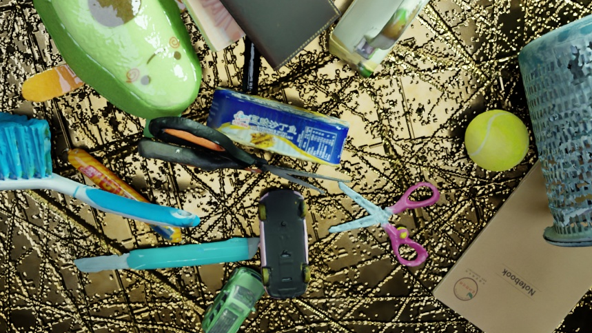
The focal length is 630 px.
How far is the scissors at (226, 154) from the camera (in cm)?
64.2
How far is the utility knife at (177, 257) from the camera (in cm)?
71.1
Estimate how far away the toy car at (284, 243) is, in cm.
70.2
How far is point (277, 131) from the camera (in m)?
0.64
